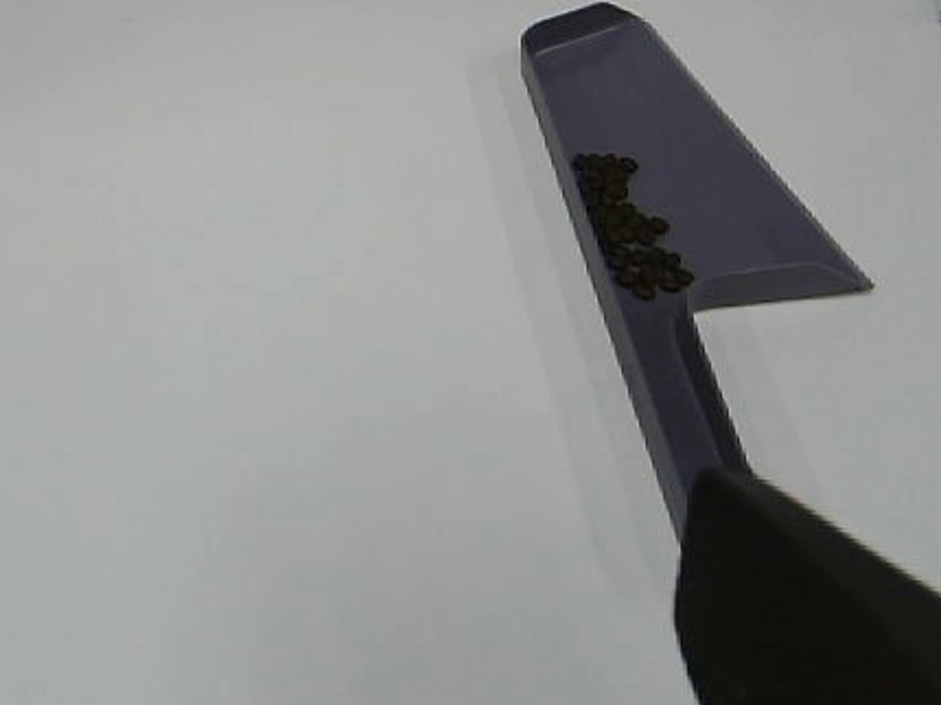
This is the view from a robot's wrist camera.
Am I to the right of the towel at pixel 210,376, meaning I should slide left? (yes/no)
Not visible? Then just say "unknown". unknown
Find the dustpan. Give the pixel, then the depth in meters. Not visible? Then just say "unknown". 696,191, 0.510 metres
